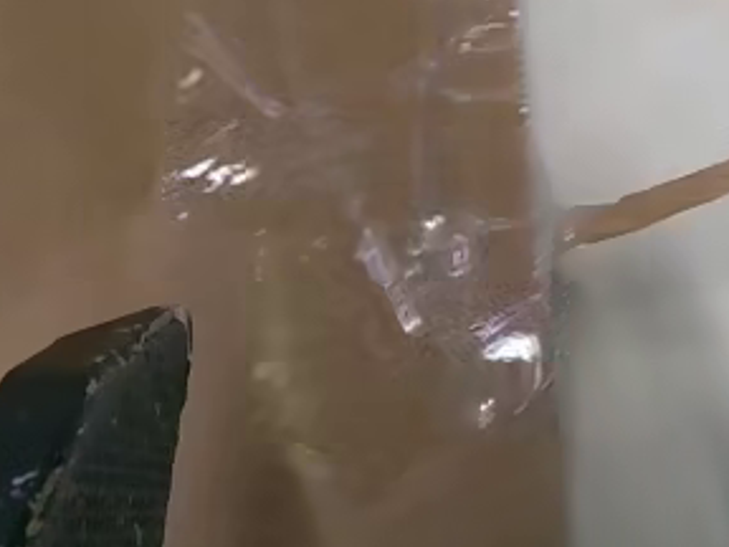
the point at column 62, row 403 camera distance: 3.0 inches
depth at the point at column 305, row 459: 4.5 inches
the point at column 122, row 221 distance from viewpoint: 4.9 inches
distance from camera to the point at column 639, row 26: 6.1 inches
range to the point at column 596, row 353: 5.3 inches
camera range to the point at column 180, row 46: 5.2 inches
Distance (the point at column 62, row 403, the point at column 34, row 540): 0.5 inches
